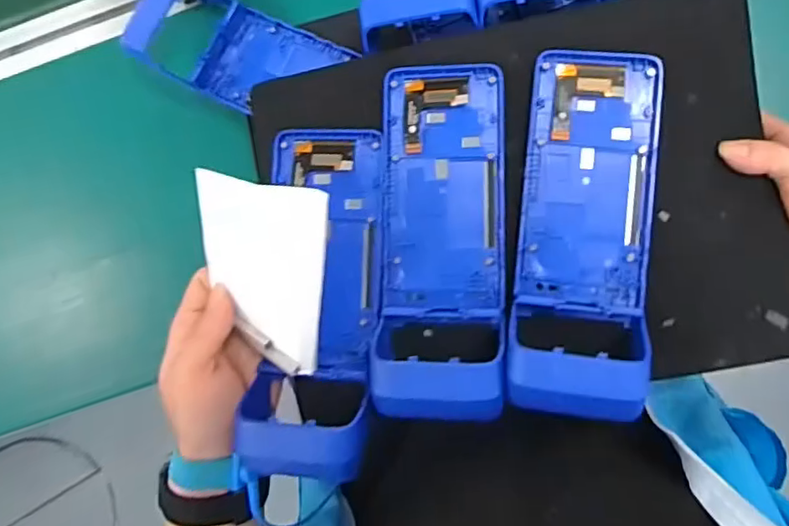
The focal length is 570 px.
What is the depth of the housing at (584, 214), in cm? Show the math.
Endpoints: (591, 52), (575, 415)
Actual size: about 22.8 cm
Size in pixels = sqrt((591 - 575)^2 + (415 - 52)^2) = 363 px
Depth = focal length * actual size / size in pixels = 570 * 22.8 / 363 = 35.8 cm
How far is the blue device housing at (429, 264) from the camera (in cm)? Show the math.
Endpoints: (443, 66), (436, 420)
Actual size: about 22.6 cm
Size in pixels = sqrt((443 - 436)^2 + (420 - 66)^2) = 354 px
Depth = focal length * actual size / size in pixels = 570 * 22.6 / 354 = 36.4 cm
